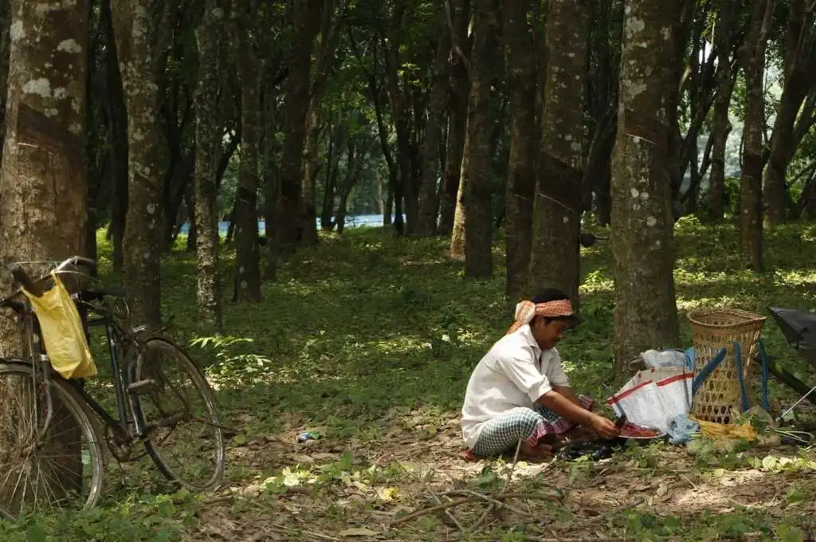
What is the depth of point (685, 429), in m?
6.887
